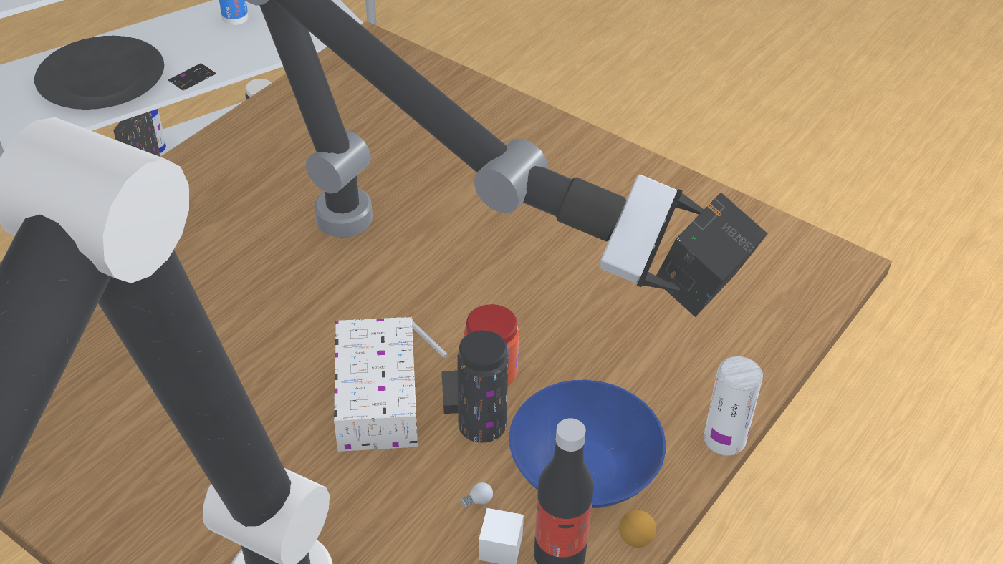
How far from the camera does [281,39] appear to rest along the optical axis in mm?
1616

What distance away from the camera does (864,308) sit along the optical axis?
8.448ft

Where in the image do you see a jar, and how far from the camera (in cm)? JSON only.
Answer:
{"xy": [482, 386], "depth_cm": 145.4}

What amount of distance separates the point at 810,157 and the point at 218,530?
203.2 cm

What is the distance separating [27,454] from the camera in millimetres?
1514

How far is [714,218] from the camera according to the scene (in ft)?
4.52

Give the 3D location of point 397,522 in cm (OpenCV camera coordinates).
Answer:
(-12.2, 28.4, 145.3)

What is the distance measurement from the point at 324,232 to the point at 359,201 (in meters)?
0.07

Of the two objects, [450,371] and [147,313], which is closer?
[147,313]

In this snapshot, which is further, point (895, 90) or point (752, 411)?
point (895, 90)

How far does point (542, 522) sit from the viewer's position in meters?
1.35

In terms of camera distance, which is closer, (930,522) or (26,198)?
(26,198)

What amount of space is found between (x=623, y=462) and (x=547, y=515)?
0.21 metres

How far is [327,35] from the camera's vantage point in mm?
1538

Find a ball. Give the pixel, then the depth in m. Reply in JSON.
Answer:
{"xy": [637, 528], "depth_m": 1.406}

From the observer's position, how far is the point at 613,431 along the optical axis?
1538mm

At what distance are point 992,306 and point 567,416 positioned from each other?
1413 millimetres

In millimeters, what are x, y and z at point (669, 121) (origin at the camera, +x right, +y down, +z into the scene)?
(412, -394, 3018)

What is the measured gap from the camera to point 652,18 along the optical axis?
3340 mm
